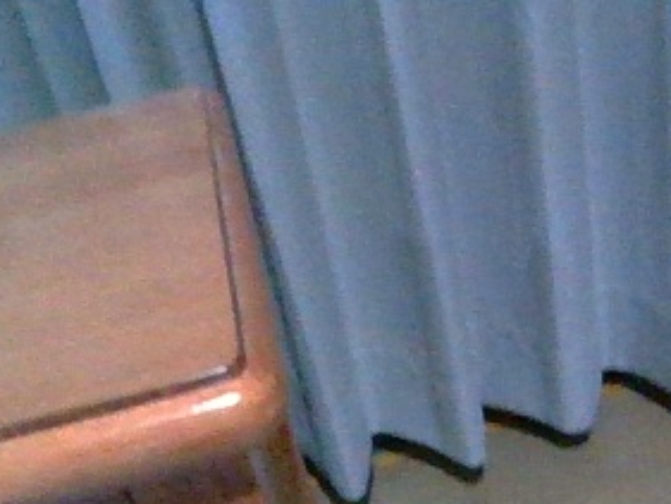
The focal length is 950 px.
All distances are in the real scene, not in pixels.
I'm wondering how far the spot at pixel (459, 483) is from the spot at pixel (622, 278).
11.3 in
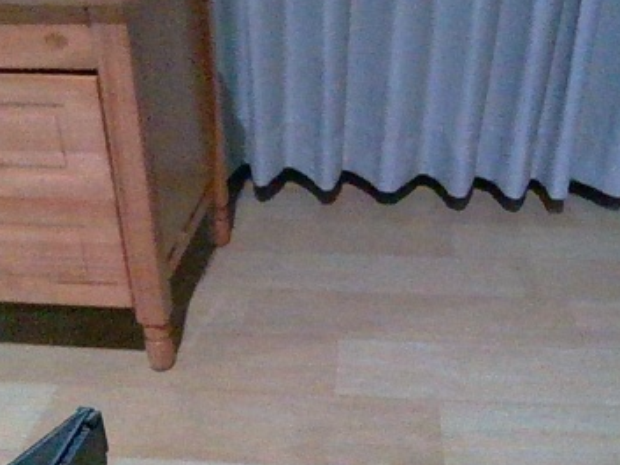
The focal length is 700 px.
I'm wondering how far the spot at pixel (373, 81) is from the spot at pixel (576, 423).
23.0 in
